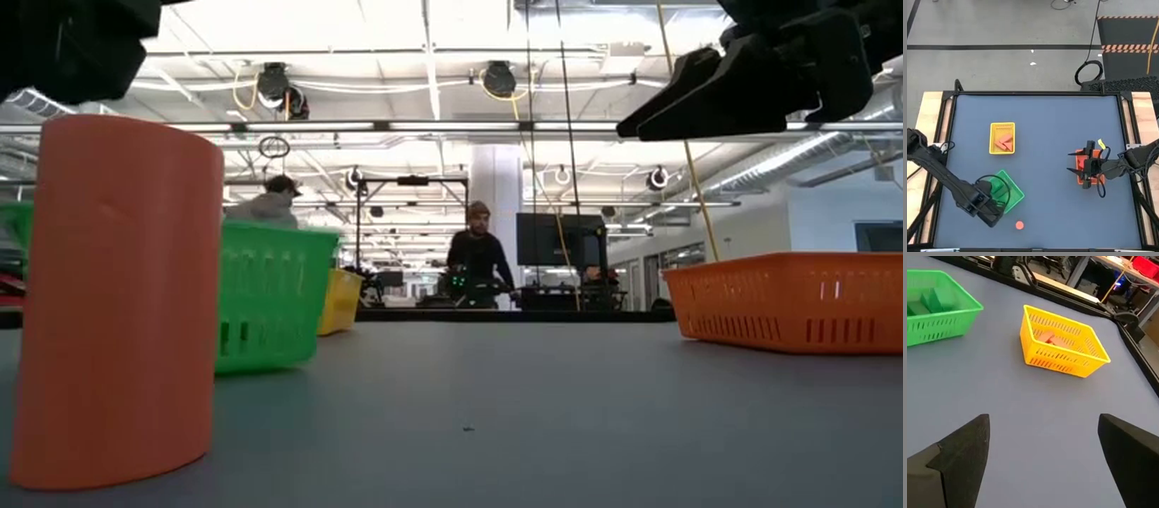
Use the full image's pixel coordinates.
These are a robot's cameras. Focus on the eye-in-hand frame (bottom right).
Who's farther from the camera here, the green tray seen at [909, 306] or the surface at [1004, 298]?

surface at [1004, 298]

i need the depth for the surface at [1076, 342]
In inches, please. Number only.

18.8

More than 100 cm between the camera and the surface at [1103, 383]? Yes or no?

No.

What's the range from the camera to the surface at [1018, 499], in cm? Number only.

23.0

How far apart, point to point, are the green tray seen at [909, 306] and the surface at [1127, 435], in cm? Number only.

37.1

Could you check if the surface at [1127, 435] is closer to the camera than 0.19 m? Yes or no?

Yes.

